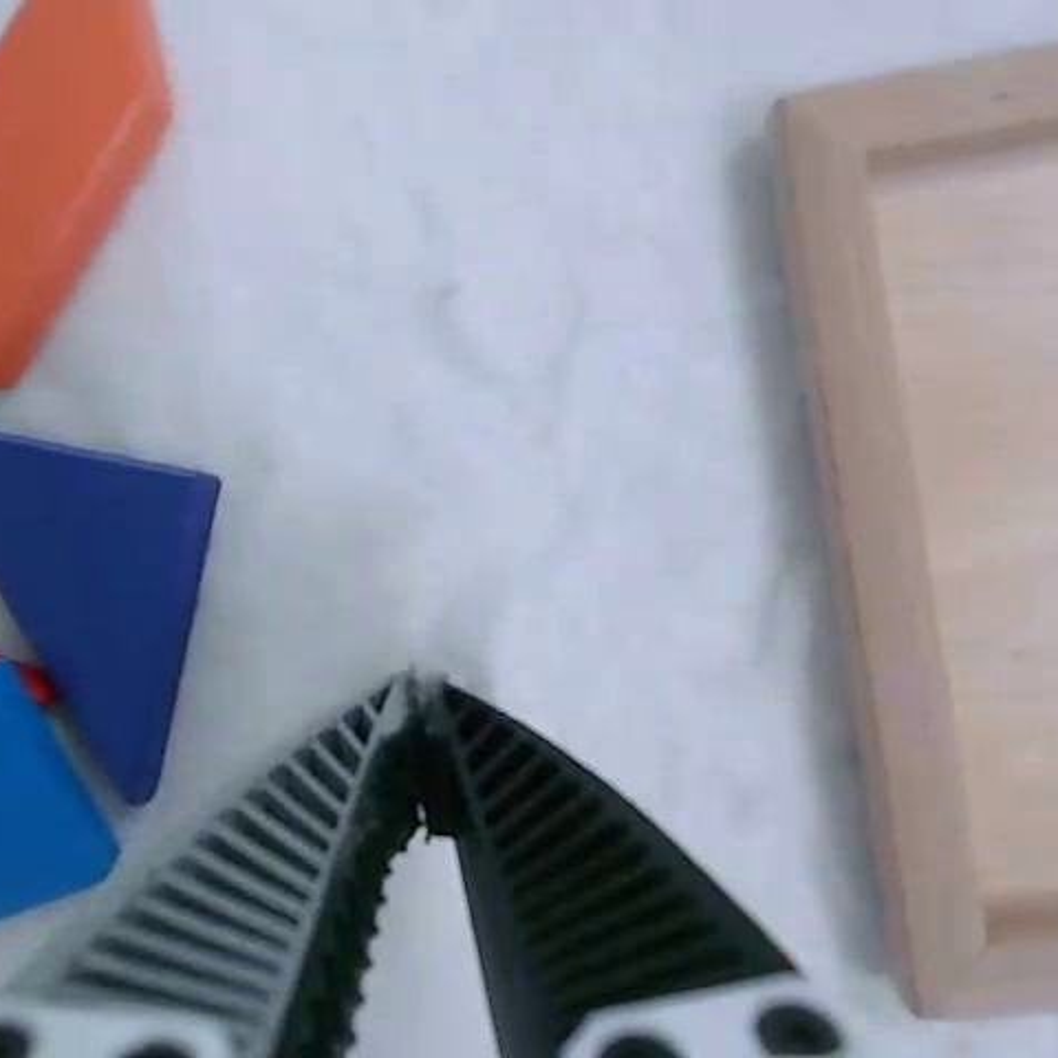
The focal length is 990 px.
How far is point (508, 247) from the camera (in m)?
0.14
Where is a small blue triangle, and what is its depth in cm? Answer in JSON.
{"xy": [1, 821], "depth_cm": 14.0}
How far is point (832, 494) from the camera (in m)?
0.14
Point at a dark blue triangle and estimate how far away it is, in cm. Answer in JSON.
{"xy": [82, 580], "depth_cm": 13.9}
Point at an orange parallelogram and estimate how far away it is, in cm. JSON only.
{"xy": [51, 170], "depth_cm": 14.3}
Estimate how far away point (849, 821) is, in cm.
13.6
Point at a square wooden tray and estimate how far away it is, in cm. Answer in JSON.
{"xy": [834, 463], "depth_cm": 13.7}
